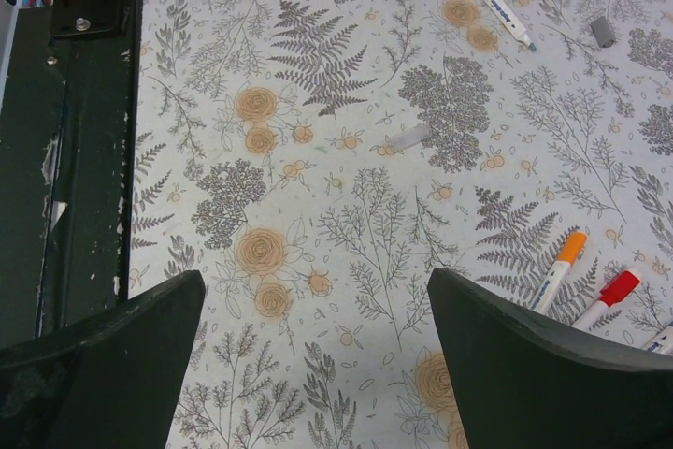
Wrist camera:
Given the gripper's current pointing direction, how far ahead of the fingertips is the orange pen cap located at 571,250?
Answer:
approx. 10.9 cm
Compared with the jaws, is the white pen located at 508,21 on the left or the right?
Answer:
right
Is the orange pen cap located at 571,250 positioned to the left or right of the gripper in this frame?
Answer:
right
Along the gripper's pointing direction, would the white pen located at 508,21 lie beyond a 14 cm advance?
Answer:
yes
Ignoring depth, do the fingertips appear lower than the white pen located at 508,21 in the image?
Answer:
yes
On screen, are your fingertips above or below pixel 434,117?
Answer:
below
